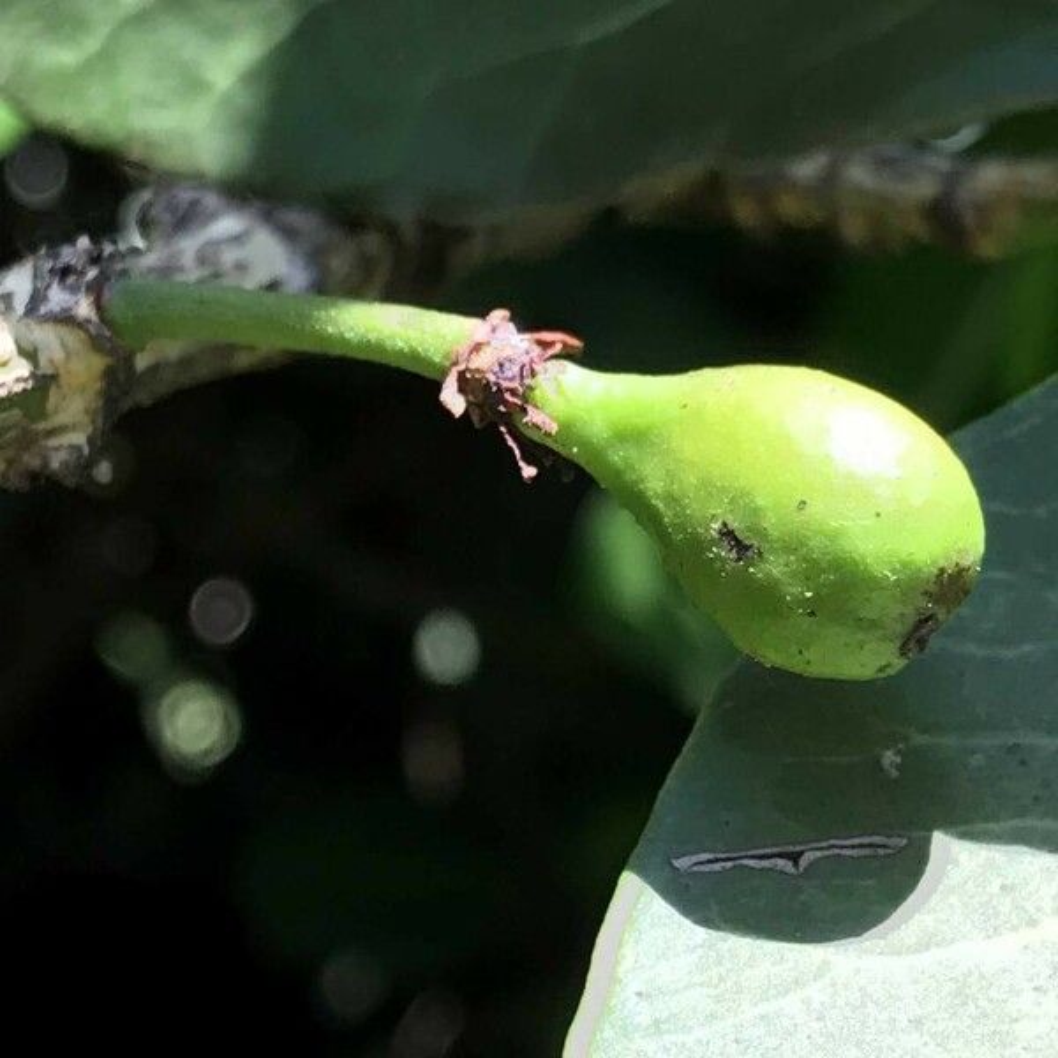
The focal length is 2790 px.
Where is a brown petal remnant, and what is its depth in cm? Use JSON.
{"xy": [503, 378], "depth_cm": 11.8}
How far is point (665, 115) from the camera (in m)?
0.14
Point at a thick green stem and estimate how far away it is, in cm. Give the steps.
Location: (286, 321)
Edges: (103, 307), (466, 339)
Apparent span = sqrt((466 - 103)^2 + (339 - 307)^2) = 364 px
Actual span: about 1.5 cm
Distance from the camera = focal length * actual span / apparent span = 2790 * 1.5 / 364 = 11.5 cm
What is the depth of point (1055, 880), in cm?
11.9
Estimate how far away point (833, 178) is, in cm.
15.9
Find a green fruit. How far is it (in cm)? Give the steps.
Location: (785, 503)
Edges: (538, 379), (961, 598)
Apparent span = sqrt((961 - 538)^2 + (598 - 379)^2) = 476 px
Actual span: about 1.9 cm
Distance from the camera = focal length * actual span / apparent span = 2790 * 1.9 / 476 = 11.1 cm
